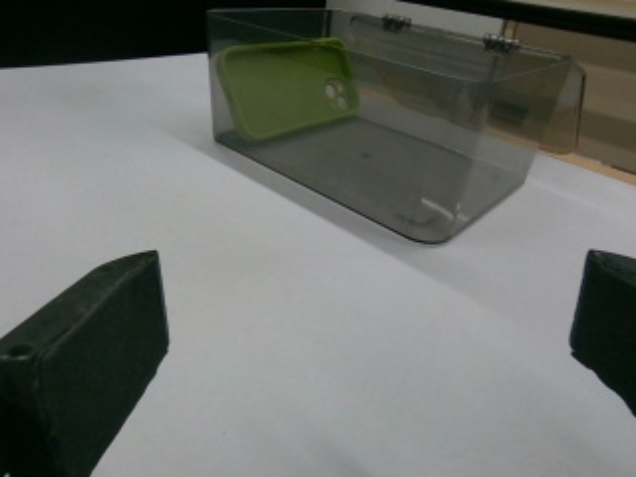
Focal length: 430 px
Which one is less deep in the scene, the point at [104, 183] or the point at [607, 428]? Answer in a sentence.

Comparing how far the point at [104, 183] and the point at [607, 428] are from the camera, the nearer is the point at [607, 428].

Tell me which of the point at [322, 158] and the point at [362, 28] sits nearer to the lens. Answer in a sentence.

Of the point at [322, 158] and the point at [362, 28], the camera is closer to the point at [322, 158].

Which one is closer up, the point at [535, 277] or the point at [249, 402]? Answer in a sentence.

Of the point at [535, 277] and the point at [249, 402], the lower depth value goes to the point at [249, 402].

